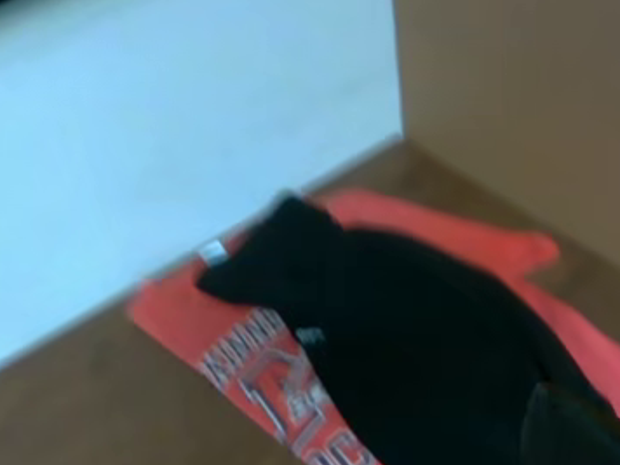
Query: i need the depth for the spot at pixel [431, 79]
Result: about 76.6 cm
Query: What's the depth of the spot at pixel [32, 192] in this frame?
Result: about 59.0 cm
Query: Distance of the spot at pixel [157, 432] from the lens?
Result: about 60.1 cm
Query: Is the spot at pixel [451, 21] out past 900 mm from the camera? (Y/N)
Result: N
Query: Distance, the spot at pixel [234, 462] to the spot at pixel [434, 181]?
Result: about 45.8 cm
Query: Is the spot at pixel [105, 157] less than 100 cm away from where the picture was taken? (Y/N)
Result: Y
